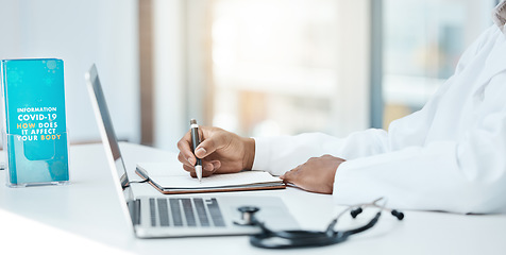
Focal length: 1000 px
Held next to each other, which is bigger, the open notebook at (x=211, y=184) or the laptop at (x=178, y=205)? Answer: the laptop
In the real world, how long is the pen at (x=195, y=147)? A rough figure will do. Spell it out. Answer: thirteen centimetres
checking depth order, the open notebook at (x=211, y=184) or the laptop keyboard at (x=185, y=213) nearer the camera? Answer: the laptop keyboard
